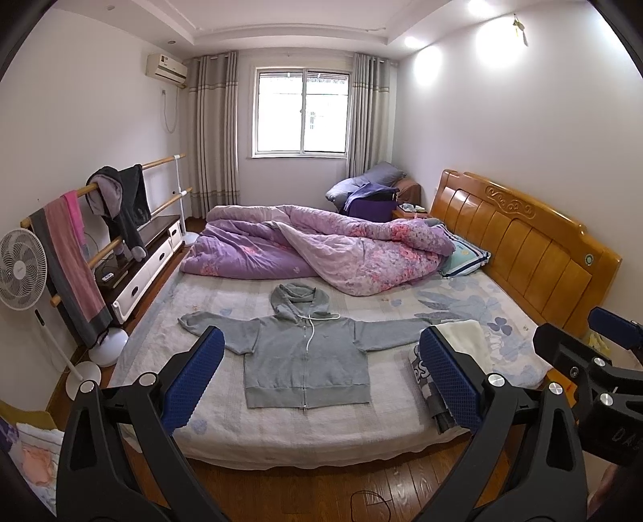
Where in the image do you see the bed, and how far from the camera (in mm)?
(281, 434), 599 mm

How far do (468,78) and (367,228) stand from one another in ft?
5.914

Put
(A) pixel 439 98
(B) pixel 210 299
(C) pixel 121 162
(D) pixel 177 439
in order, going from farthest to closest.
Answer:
(A) pixel 439 98 > (C) pixel 121 162 > (B) pixel 210 299 > (D) pixel 177 439

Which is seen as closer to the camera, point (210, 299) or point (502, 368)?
point (502, 368)

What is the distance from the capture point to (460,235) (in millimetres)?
1771

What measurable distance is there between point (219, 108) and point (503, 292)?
380.8cm

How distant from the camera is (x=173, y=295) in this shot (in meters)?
1.118

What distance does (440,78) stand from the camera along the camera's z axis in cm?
190.8

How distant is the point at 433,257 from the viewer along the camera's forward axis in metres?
1.397

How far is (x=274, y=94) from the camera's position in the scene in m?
3.020

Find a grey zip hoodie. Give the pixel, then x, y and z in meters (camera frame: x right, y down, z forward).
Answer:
(308, 353), at (-0.050, 0.365, 0.894)

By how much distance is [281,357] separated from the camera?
0.864m

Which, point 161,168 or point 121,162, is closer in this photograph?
point 121,162

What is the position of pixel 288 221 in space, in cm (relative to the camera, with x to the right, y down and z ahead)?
(-24.5, -28.5, 183.2)

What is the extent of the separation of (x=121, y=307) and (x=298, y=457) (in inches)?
64.92

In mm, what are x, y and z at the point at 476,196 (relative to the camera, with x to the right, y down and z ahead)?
(1230, -497, 1627)

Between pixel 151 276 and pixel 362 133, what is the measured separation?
3.287 metres

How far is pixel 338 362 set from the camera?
864 mm

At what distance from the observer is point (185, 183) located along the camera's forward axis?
10.318ft
